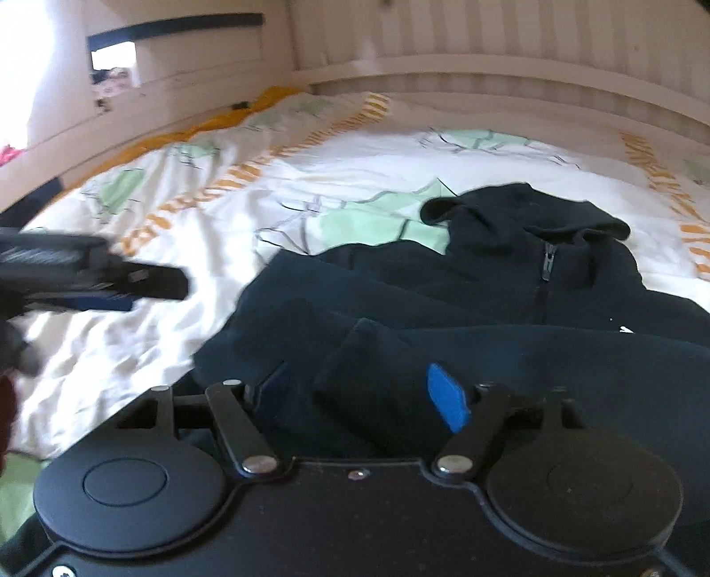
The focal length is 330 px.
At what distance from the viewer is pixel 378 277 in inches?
11.27

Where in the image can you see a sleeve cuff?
(377,369)

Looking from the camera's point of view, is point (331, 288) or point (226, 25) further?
point (226, 25)

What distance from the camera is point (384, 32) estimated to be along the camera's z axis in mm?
909

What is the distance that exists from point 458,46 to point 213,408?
1.17 meters

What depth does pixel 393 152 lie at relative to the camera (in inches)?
25.11

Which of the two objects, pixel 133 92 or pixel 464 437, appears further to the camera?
pixel 133 92

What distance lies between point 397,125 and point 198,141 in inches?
21.80

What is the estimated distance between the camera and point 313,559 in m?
0.04

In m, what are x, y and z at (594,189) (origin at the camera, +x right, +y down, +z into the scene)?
(0.346, -0.151, 0.382)

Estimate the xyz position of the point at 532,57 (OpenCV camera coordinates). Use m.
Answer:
(0.517, -0.702, 0.707)

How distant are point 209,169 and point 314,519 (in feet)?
2.48

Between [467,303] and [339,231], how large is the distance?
185 mm

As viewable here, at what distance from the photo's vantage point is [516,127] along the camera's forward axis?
0.70 meters

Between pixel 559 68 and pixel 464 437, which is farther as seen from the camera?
pixel 559 68

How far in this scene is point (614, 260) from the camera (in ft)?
0.77

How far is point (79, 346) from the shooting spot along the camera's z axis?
24.3cm

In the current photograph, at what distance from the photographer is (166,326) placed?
0.26 meters
